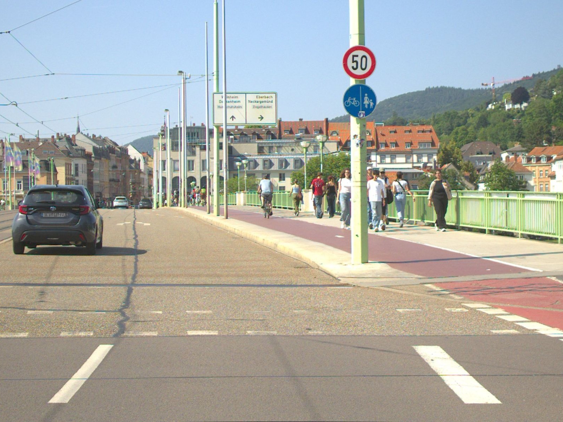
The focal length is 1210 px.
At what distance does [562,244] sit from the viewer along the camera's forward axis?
23.2 meters

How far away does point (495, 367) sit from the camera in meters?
10.1

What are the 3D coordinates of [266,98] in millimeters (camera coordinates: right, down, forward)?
(-711, -5248, 56638)

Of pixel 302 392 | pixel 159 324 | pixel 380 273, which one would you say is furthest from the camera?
pixel 380 273

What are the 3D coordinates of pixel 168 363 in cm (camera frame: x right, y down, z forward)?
(-95, 126, 1008)

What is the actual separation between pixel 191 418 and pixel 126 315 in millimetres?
5787

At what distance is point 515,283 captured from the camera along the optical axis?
17.2m

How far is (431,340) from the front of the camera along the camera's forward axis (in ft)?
38.4

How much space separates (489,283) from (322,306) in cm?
372

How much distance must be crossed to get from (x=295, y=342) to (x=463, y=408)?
3.31m

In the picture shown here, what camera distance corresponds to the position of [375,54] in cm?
2074

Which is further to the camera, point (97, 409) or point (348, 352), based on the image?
point (348, 352)

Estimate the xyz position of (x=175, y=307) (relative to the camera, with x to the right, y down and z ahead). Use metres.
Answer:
(-1.26, 1.14, 14.30)

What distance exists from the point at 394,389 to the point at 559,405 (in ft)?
4.06

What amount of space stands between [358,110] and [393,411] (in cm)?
1308

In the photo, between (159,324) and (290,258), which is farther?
(290,258)

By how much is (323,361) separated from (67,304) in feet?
16.9

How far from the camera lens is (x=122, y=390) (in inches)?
344

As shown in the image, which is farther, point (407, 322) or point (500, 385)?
point (407, 322)

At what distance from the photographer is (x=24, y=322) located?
1273cm

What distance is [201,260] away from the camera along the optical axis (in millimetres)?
22578

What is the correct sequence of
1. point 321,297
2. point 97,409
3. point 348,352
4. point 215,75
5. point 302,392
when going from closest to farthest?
point 97,409 → point 302,392 → point 348,352 → point 321,297 → point 215,75

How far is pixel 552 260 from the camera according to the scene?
20.4 metres
